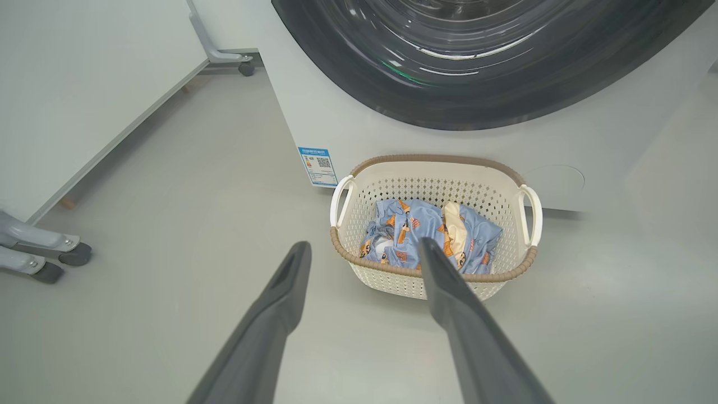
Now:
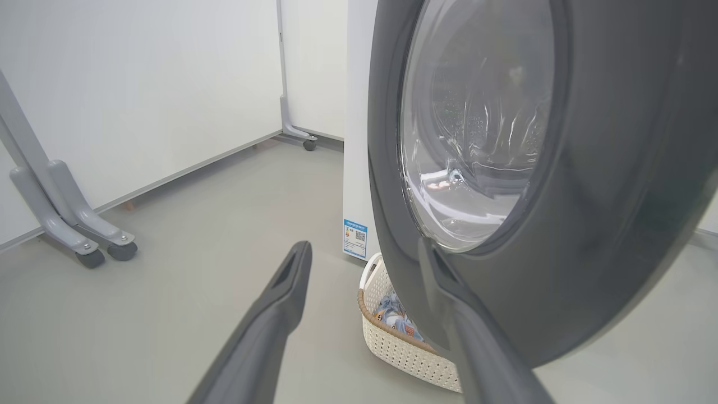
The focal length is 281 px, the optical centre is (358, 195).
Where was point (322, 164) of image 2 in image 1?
[264, 88]
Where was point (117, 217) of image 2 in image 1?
[60, 219]
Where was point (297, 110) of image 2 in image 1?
[215, 28]
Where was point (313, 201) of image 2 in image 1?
[268, 135]
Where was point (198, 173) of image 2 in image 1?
[132, 141]
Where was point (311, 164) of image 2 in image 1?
[252, 92]
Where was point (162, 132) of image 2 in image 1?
[55, 108]
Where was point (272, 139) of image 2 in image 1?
[201, 75]
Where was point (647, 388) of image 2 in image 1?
[666, 242]
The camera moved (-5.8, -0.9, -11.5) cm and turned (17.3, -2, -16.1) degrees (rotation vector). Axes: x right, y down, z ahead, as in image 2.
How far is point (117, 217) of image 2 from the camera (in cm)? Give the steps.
In image 1: (60, 219)
Lens distortion: too large to triangulate
Depth by eye ≈ 86.8 cm
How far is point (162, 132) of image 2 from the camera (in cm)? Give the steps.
In image 1: (55, 108)
Lens distortion: too large to triangulate
Depth by eye ≈ 86.1 cm
